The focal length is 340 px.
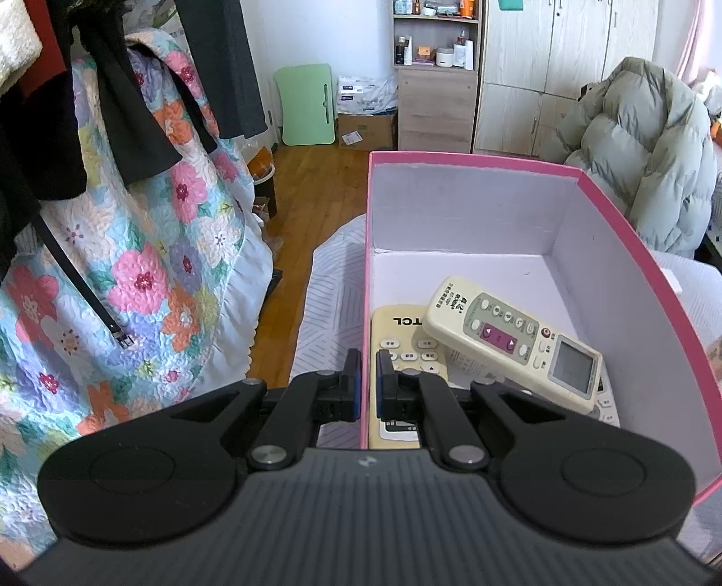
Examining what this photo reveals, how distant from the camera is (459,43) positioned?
1.522 meters

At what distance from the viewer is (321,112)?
2.116 metres

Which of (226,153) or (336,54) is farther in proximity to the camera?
(336,54)

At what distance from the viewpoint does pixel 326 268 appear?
33.2 centimetres

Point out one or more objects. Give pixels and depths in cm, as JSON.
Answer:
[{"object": "floral quilt", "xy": [135, 270], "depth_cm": 56.7}]

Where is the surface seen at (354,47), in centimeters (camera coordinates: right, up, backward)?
(-6.8, 147.9, -177.6)

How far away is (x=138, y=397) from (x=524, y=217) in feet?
2.830

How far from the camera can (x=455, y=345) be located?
8.64 inches

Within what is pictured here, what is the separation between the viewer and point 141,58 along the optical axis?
0.553m

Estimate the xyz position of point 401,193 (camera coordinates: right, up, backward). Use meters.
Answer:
(0.032, 0.076, -0.290)

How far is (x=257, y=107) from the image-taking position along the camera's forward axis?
0.714 meters

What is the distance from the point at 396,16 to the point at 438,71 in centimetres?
39.5

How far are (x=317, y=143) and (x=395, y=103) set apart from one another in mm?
670

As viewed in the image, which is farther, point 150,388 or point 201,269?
point 201,269

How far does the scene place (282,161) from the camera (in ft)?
6.936

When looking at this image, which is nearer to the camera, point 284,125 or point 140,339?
point 140,339

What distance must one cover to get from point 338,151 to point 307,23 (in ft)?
3.066

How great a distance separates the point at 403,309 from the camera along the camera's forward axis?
10.47 inches
